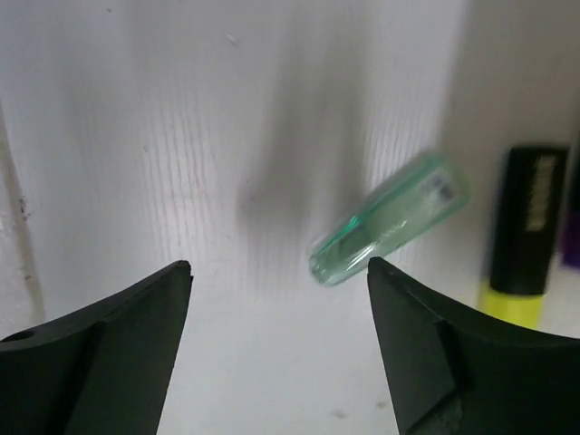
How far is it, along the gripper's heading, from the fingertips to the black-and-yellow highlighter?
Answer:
0.016 metres
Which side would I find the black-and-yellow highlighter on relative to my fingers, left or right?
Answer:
right
